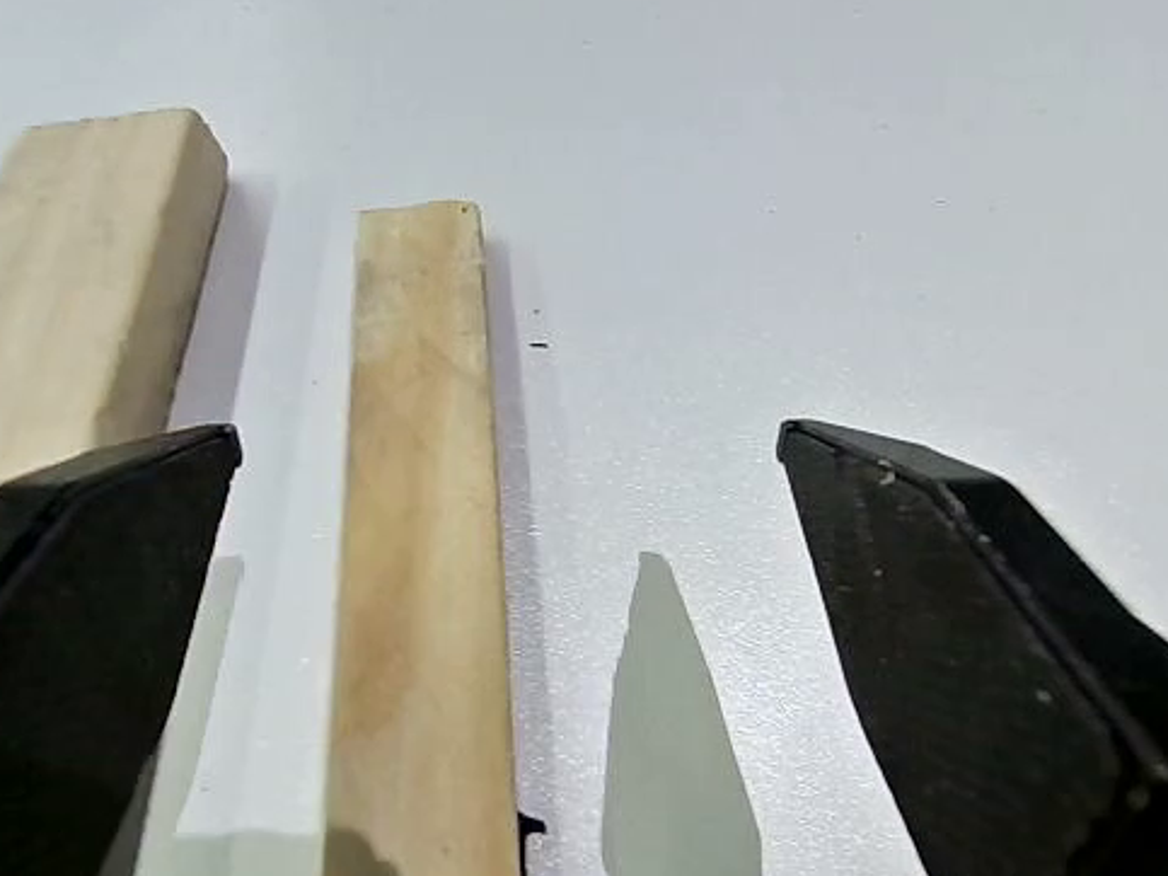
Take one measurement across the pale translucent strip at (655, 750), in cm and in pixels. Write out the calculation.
Real size ≈ 1.9 cm
Edge pixels: (608, 750), (733, 750)
Size in the image = 733 - 608 = 125 px
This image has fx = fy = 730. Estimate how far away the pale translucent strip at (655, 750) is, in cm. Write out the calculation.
Distance = focal length × real size / size in the image = 730 × 1.9 / 125 = 11.1 cm
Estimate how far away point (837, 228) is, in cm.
16.3
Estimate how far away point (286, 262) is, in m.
0.162
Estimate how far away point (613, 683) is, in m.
0.117
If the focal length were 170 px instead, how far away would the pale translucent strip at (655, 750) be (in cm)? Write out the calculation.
Distance = focal length × real size / size in the image = 170 × 1.9 / 125 = 2.6 cm
